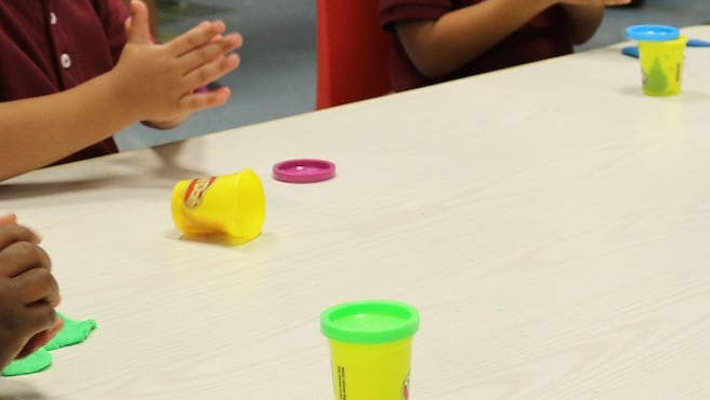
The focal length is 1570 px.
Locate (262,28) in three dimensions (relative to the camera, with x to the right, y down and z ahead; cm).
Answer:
(-31, -58, 531)

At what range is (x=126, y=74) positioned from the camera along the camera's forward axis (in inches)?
61.5

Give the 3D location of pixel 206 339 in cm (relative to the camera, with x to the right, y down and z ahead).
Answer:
(-10, 10, 110)

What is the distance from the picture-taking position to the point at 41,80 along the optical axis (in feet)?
5.77

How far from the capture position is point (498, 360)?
1063 millimetres

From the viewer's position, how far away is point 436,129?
1701mm

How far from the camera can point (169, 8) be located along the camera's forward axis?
5604mm

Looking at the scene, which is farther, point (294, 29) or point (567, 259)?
point (294, 29)

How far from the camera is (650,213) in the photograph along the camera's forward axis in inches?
55.1

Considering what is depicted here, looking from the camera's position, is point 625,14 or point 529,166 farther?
point 625,14

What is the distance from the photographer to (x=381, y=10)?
228 centimetres

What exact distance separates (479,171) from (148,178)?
1.06 feet

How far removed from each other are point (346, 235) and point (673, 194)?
1.06 feet

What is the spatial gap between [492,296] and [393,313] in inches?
8.7

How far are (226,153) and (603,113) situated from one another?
0.44 metres

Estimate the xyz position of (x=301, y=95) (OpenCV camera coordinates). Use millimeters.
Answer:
(-150, -292, 4366)

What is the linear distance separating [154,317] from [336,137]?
0.57 m

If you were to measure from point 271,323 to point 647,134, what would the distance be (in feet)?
2.24

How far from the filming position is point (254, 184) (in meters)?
1.32

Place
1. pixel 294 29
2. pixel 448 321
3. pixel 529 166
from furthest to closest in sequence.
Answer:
pixel 294 29, pixel 529 166, pixel 448 321

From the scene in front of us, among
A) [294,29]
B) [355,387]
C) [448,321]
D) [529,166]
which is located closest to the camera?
[355,387]

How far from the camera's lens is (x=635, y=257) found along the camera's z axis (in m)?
1.28

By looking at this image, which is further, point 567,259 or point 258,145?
point 258,145
